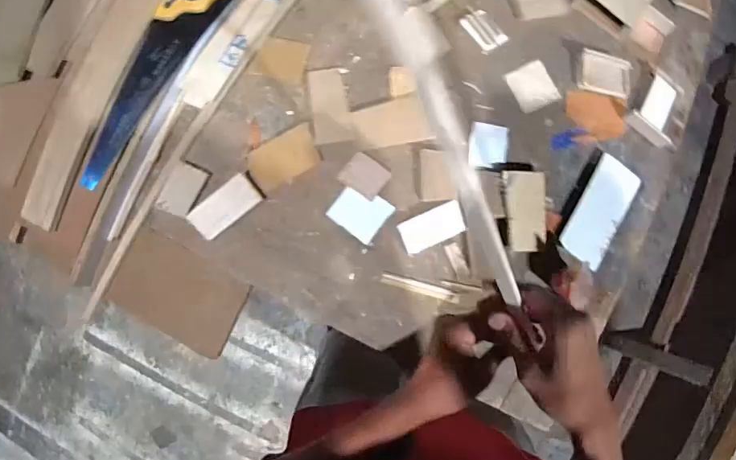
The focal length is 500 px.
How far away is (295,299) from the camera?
67.3 centimetres

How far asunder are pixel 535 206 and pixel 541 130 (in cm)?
12.0

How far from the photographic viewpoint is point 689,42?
704mm

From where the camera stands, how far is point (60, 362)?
1.283 m

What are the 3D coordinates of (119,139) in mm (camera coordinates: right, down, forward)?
(-346, -131, 627)

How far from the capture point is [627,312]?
1.342 metres

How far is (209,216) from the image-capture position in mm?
657

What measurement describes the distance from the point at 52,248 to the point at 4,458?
2.398 ft

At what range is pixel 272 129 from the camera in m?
0.682

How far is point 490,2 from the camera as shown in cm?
69.4

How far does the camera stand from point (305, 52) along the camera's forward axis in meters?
0.682

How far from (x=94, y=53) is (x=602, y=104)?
0.760 meters

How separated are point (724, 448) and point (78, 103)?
1278 mm

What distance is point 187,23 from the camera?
642 millimetres

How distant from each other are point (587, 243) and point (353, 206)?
13.20 inches

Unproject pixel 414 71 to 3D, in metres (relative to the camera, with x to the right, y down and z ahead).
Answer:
(0.066, -0.230, 0.695)

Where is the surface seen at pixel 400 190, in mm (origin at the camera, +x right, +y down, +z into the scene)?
(44, -53, 676)
